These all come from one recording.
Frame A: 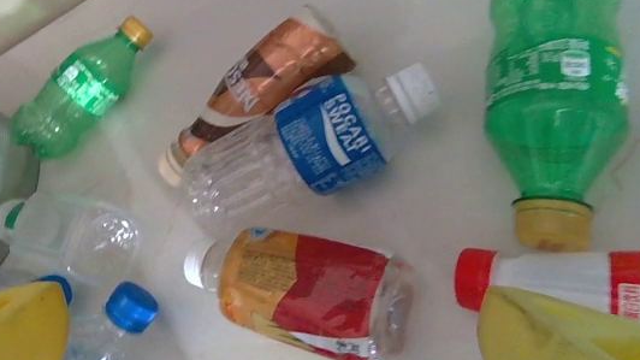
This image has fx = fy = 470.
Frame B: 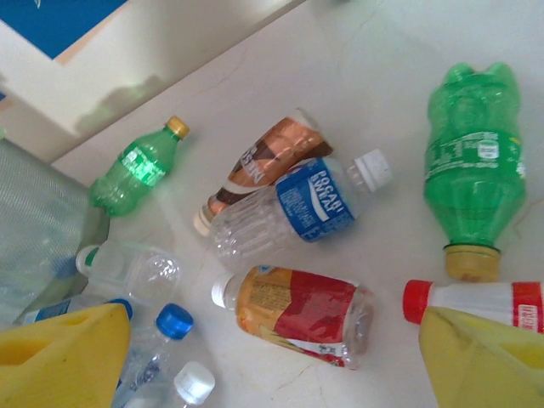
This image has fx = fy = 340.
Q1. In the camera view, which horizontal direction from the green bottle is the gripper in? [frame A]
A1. left

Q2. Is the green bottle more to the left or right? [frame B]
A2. right

